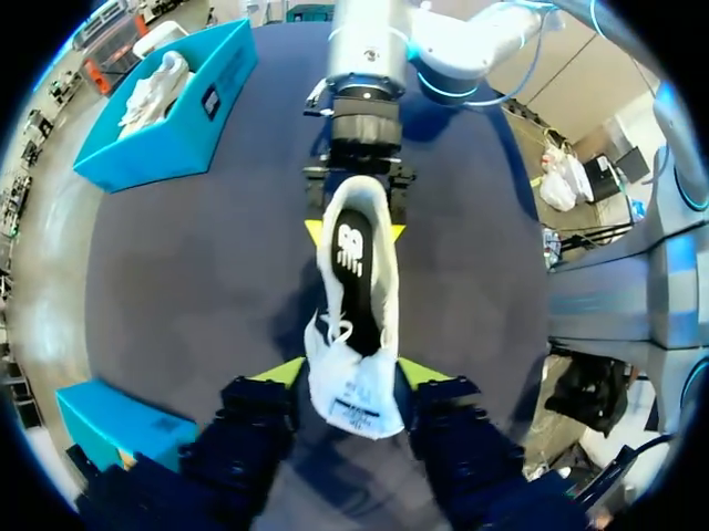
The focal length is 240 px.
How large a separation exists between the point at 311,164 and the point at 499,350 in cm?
39.7

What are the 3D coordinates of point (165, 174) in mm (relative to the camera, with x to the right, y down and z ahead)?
(-324, -168, 284)

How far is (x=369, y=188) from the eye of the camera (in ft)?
0.703

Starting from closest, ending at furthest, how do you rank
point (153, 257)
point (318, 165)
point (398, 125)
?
1. point (398, 125)
2. point (318, 165)
3. point (153, 257)

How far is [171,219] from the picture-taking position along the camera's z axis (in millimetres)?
294

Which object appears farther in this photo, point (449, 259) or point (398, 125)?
point (449, 259)

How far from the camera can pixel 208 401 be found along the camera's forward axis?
0.261 metres

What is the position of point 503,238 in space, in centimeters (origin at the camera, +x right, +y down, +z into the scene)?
(26.9, -5.8, 35.2)

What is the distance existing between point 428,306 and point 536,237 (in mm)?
297

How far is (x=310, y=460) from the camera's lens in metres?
0.265

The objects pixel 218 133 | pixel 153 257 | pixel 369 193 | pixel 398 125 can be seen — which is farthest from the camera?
pixel 218 133

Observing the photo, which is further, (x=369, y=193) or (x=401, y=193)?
(x=401, y=193)

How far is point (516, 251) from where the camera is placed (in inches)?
13.88

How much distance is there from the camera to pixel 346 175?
336 millimetres

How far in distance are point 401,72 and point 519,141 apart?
2072 millimetres

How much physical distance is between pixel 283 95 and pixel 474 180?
0.401 m

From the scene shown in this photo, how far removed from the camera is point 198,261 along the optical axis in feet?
0.956

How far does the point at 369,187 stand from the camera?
21.3 centimetres

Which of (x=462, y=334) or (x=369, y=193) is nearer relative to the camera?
(x=369, y=193)

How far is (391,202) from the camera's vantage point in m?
0.262

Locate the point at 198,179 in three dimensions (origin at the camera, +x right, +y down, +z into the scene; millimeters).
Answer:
(-256, -152, 308)

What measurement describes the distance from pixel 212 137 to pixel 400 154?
1.065ft

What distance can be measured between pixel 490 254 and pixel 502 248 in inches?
1.37
